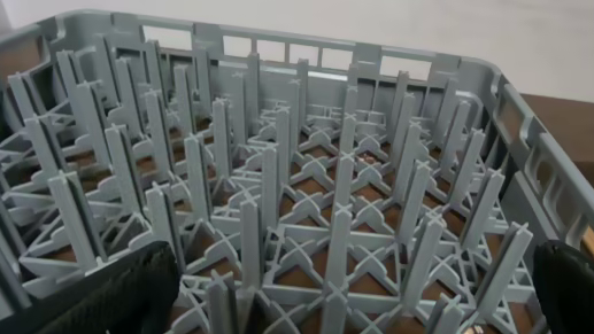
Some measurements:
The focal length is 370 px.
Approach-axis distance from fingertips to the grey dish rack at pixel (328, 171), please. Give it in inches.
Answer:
9.8 inches
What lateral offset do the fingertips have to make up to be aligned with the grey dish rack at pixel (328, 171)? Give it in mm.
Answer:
24 millimetres left
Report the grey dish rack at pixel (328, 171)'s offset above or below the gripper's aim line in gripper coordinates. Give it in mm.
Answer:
130 millimetres down
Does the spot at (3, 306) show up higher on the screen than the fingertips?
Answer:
no
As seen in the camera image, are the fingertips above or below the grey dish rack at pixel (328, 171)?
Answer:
below
